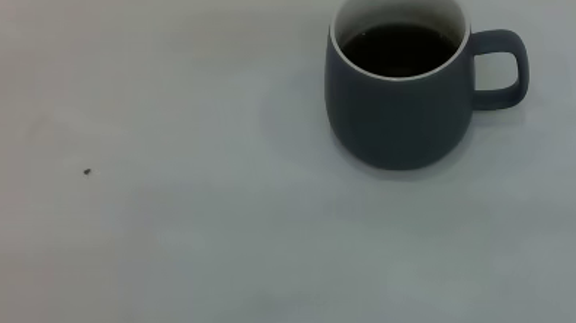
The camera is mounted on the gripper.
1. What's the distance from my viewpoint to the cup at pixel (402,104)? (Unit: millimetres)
516 millimeters
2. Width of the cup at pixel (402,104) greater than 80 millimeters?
yes
